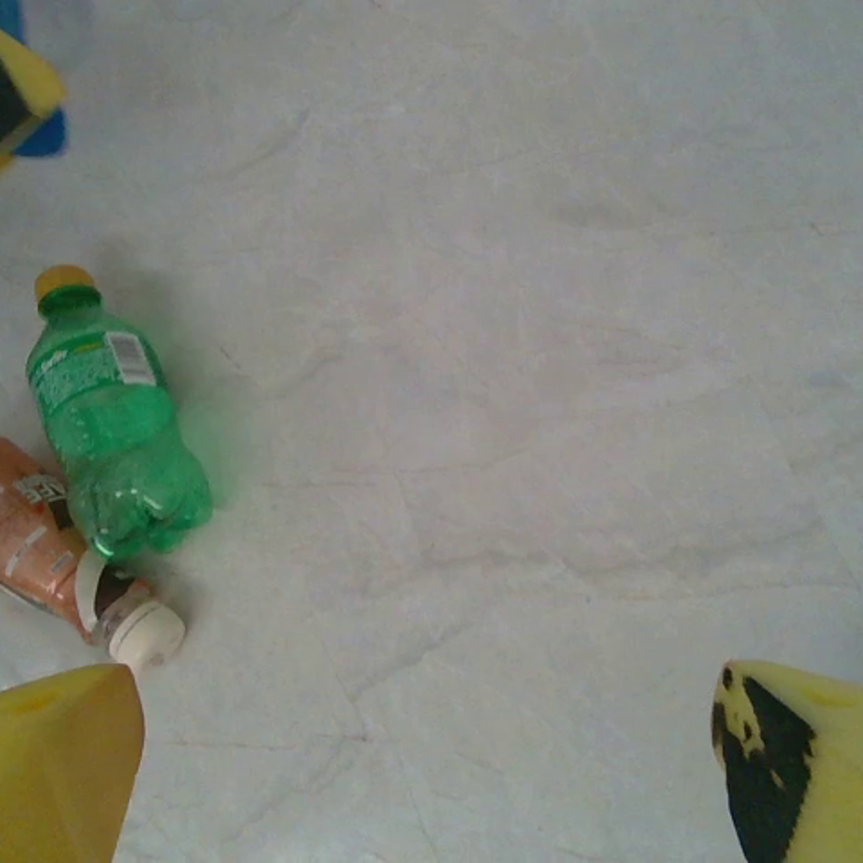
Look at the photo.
forward gap from the jaw tips along the gripper's axis to the white barcode label located at column 128, row 351 (metres) = 0.249
the white barcode label located at column 128, row 351 left/right of gripper = left
axial distance tip to the green plastic bottle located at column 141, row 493 (metres) = 0.202
the green plastic bottle sideways correction (metres; count left as positive) = +0.124
